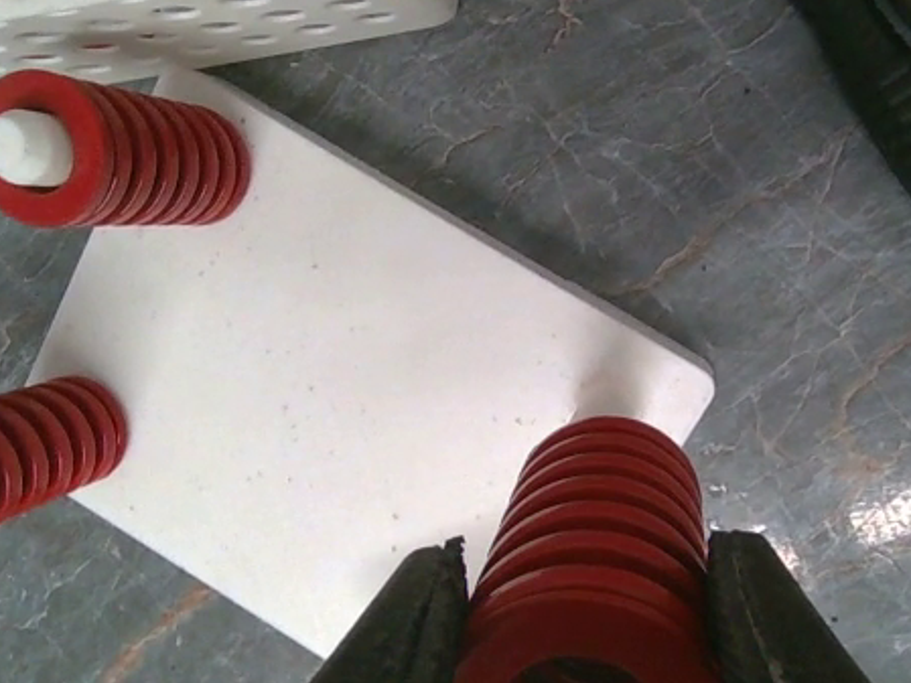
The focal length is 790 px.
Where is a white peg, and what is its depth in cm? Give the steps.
Pixel: (21, 148)
Endpoints: (24, 110), (24, 185)
Size in the image = 185 - 110 = 75 px
Physical size ~ 1.4 cm
Distance = focal length * physical size / size in the image = 790 * 1.4 / 75 = 14.7 cm
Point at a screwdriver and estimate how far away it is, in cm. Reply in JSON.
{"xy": [893, 90], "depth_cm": 17.1}
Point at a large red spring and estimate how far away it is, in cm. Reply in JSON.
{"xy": [597, 538], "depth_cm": 8.9}
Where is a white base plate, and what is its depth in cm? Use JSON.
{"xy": [364, 375], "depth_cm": 19.9}
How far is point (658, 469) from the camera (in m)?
0.11
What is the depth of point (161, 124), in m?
0.16
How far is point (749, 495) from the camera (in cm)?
20.3
